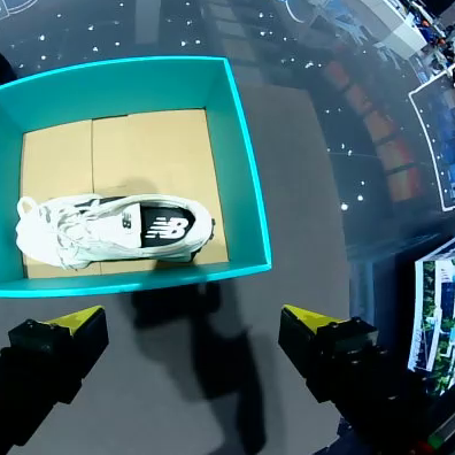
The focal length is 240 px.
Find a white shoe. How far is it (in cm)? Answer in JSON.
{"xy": [115, 228], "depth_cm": 28.2}
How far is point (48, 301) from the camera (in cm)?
34.3
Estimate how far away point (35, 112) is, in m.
0.317
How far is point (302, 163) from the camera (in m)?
0.464
